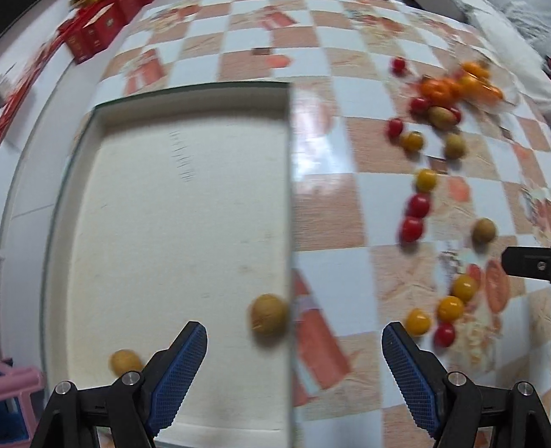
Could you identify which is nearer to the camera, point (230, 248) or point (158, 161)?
point (230, 248)

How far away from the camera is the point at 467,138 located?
234 millimetres

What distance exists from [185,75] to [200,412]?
1.116ft

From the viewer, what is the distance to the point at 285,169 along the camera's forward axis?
214mm

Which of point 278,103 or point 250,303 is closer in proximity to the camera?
point 250,303

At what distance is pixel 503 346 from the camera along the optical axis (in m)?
0.157

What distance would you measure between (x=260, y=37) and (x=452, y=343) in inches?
15.95

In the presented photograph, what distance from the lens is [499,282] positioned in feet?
0.586

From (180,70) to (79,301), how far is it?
0.276 meters

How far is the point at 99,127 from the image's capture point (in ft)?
0.731

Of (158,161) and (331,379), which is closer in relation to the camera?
(331,379)

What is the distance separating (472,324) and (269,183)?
215 mm

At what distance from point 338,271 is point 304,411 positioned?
0.109 m

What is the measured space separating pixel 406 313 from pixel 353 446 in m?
0.117

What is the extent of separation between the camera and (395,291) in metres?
0.182

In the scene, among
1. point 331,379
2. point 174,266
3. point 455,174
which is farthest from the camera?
point 455,174

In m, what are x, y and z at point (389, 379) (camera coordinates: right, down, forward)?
(0.085, 0.116, 0.159)

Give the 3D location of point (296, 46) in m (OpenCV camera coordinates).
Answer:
(0.022, -0.228, 0.280)

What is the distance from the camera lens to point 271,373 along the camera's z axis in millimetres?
162

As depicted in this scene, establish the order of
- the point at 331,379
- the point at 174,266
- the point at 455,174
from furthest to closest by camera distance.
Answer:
the point at 455,174 → the point at 174,266 → the point at 331,379

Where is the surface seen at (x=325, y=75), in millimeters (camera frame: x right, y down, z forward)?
(53, -170, 258)

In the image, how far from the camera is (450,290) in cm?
17.9

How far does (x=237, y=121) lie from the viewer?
0.230 metres
